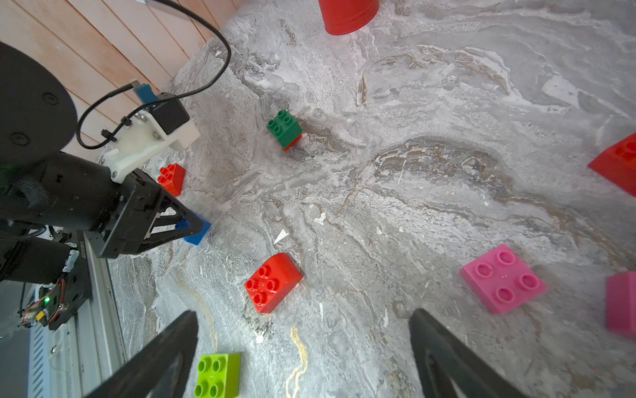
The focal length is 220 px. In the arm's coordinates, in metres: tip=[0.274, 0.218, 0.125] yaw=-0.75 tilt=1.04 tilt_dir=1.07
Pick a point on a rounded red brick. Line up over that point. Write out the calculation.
Rounded red brick: at (273, 282)
Where the gripper would land: (358, 329)
Gap right in the image ≈ -0.072 m
Gap up in the image ≈ 0.037 m
Image right, in the arm's axes = (cos(yaw), sin(yaw)) = (cos(-0.75), sin(-0.75)) = (0.732, -0.682)
Image up, in the arm's axes = (-sin(yaw), cos(yaw)) = (0.682, 0.732)
Move = gap right * image right + gap up * image up = -0.072 * (0.732, -0.682) + 0.037 * (0.682, 0.732) = (-0.027, 0.076) m
Target = tip + move = (0.274, 0.218) + (-0.027, 0.076) = (0.247, 0.294) m
Length of the move = sqrt((-0.027)^2 + 0.076^2) = 0.081 m
Already lined up (within 0.02 m)? 0.081 >= 0.02, so no
